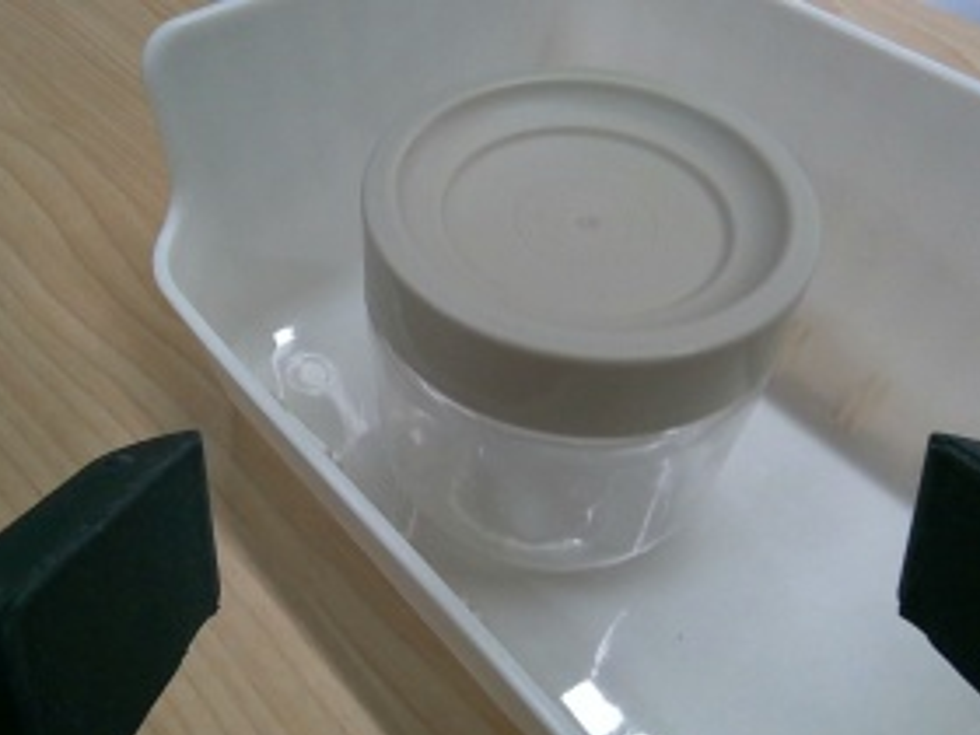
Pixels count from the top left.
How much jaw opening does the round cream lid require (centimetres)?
Somewhere near 7.3 centimeters.

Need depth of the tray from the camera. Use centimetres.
I'd estimate 17.1 centimeters.

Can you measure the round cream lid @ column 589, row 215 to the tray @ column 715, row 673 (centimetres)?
Somewhere around 10.6 centimeters.

